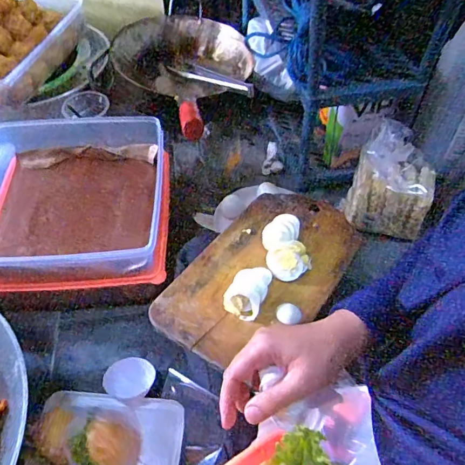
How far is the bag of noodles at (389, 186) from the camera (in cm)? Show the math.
Edges: (401, 123), (364, 231)
Real span ≈ 19.4 cm
Span in the image = √((401 - 364)² + (231 - 123)²) = 114 px
Focal length ≈ 420 px
Depth = focal length · real span / span in the image = 420 · 19.4 / 114 = 71.5 cm
